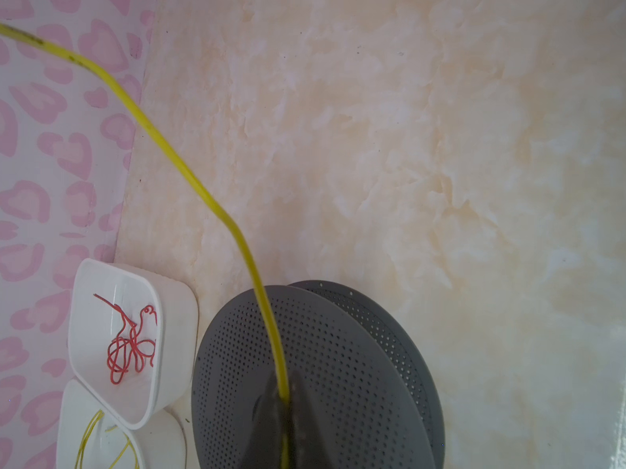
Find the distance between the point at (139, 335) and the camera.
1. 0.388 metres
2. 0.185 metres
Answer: 1. 0.388 metres
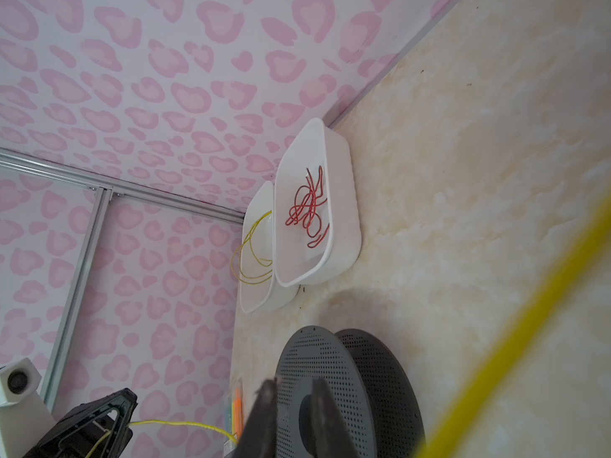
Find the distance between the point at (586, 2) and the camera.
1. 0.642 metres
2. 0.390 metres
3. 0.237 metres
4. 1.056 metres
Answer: 3. 0.237 metres
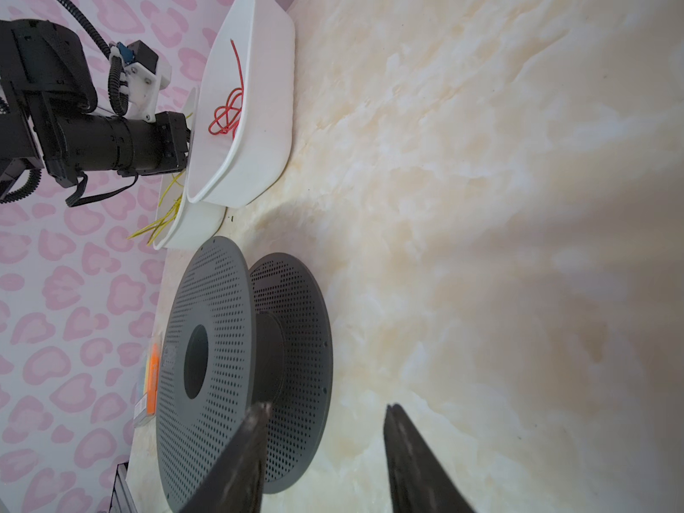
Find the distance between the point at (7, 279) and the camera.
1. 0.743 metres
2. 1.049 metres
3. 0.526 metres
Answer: 3. 0.526 metres
